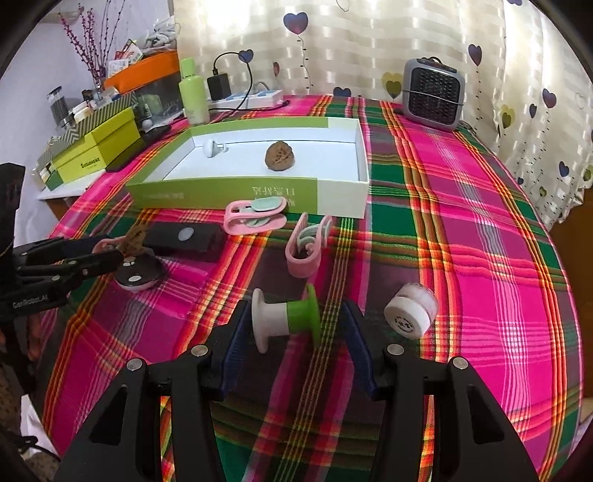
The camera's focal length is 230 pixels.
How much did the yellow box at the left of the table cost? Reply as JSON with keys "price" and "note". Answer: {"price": null, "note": "can't tell the price from the photo"}
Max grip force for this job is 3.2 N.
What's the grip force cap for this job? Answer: 3.2 N
Depth estimate for the small white jar at column 409, row 315, please. Answer: 10.0 centimeters.
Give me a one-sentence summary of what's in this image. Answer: Black gripper jaws sit near a spool-shaped item on a bright plaid tablecloth, with pink clips, a shallow open box and other household items around and a heart-patterned curtain behind.
Can you tell how far the heater at column 433, row 92 is from the camera? Answer: The depth is 27.6 centimeters.
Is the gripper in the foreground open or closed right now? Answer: It's open.
